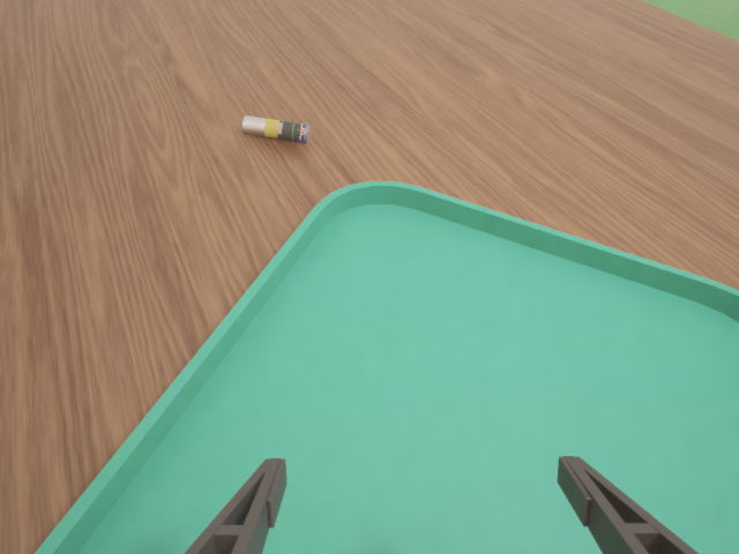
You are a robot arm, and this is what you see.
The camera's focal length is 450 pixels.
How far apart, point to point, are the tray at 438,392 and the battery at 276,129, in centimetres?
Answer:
23.6 centimetres
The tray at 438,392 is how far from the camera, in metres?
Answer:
0.217 metres.
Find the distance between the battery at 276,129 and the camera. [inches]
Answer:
Roughly 13.6 inches from the viewpoint.
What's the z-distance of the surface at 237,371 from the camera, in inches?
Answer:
The depth is 8.5 inches.
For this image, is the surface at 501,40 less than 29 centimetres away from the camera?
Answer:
no
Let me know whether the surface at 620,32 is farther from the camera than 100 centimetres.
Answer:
no
